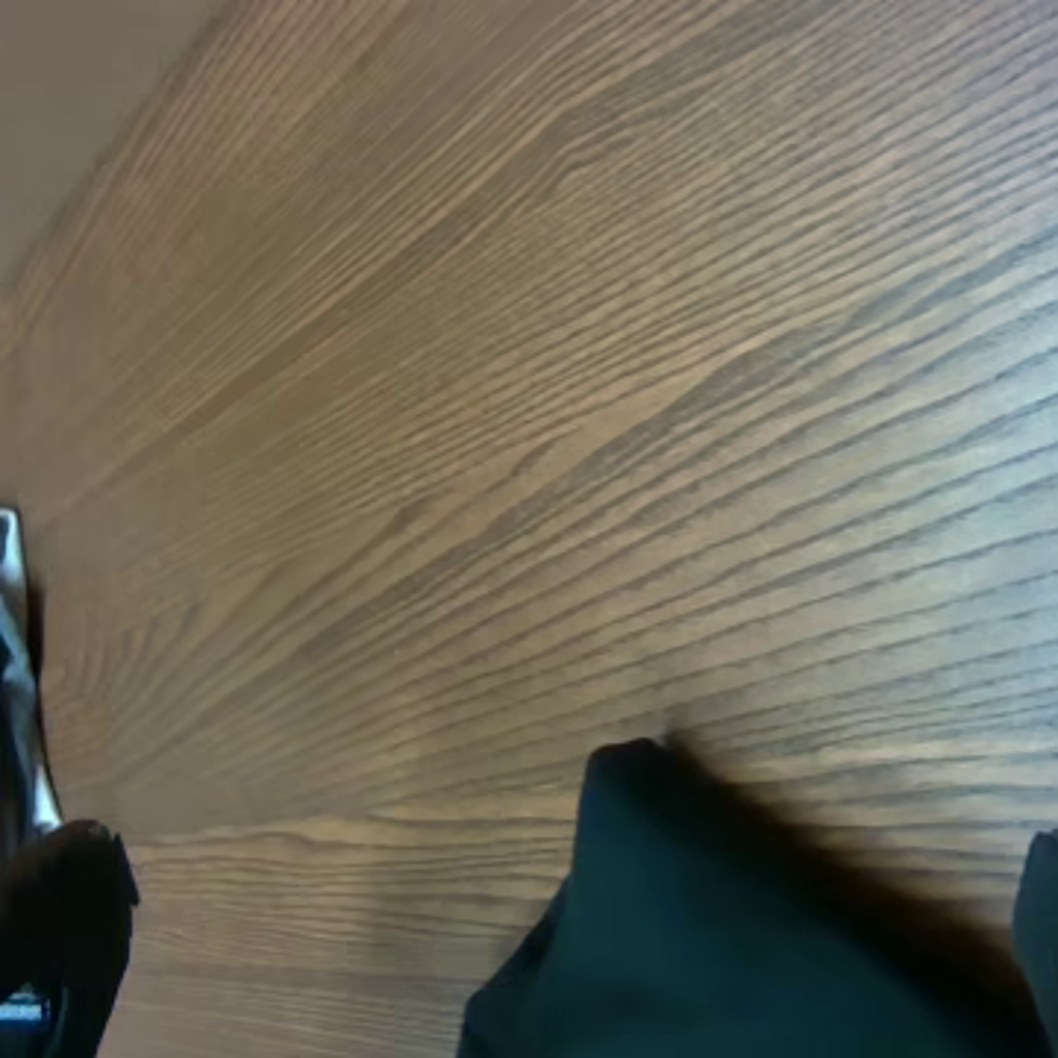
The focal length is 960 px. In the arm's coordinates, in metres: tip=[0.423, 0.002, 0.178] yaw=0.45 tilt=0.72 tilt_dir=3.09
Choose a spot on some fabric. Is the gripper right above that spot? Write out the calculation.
Fabric: pixel (695, 956)
Going straight down, the gripper lands at: (1028, 604)
Gap right in the picture ≈ -0.078 m
Gap up in the picture ≈ -0.109 m
Picture right, in the arm's axes = (cos(yaw), sin(yaw)) = (cos(0.45), sin(0.45)) = (0.900, 0.435)
Picture up, in the arm's axes = (-sin(yaw), cos(yaw)) = (-0.435, 0.900)
Move = gap right × picture right + gap up × picture up = -0.078 × (0.900, 0.435) + (-0.109) × (-0.435, 0.900) = (-0.023, -0.132) m
Target = tip + move = (0.423, 0.002) + (-0.023, -0.132) = (0.400, -0.130) m
Length of the move = √((-0.023)² + (-0.132)²) = 0.134 m
Lined up (within 0.02 m)? 0.134 ≥ 0.02, so no
